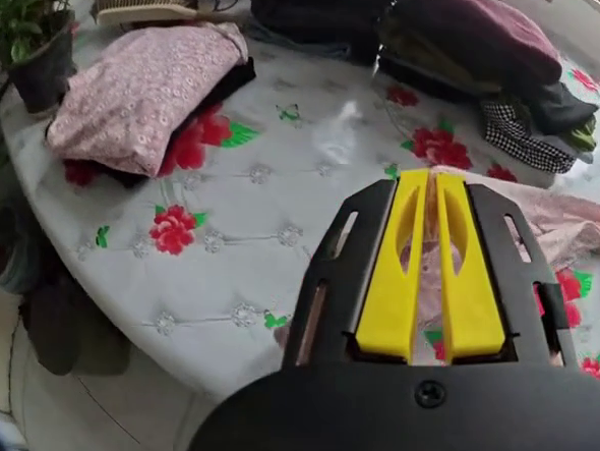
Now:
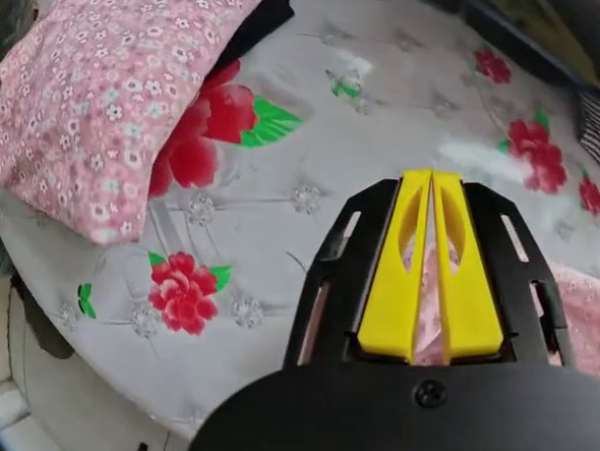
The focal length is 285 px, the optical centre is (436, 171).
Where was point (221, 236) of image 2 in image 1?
[203, 196]
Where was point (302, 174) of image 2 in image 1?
[258, 162]
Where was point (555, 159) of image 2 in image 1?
[460, 152]
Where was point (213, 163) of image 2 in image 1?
[202, 155]
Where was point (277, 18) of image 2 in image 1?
[245, 78]
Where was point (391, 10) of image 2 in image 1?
[322, 69]
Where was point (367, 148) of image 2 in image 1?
[301, 147]
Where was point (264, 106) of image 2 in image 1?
[236, 126]
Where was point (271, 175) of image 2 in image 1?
[238, 162]
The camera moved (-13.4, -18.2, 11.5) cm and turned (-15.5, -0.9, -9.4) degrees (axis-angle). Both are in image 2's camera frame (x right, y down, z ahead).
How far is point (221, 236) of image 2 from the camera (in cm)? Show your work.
In image 1: (203, 196)
Lens distortion: too large to triangulate
Depth ≈ 23.3 cm
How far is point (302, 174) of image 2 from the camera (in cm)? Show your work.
In image 1: (258, 162)
Lens distortion: too large to triangulate
Depth ≈ 29.1 cm
